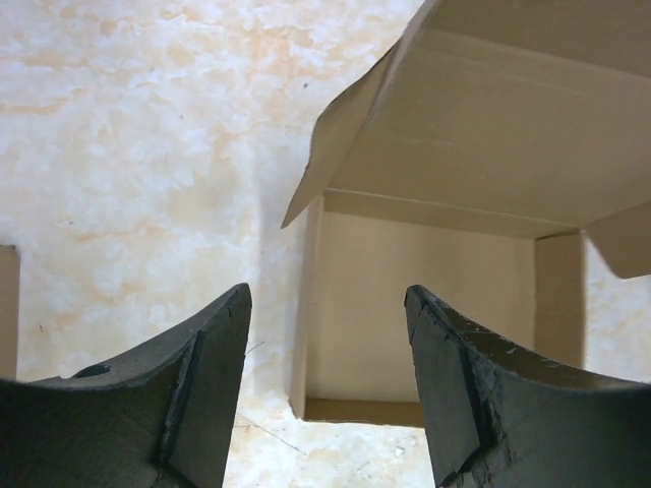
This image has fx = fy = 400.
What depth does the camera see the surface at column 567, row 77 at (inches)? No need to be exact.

7 in

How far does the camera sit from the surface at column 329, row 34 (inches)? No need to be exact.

18 in

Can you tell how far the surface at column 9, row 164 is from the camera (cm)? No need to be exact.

35 cm

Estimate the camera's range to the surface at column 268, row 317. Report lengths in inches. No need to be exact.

15 in

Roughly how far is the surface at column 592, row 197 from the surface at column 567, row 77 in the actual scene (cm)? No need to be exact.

16 cm

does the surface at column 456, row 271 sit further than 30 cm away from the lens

Yes

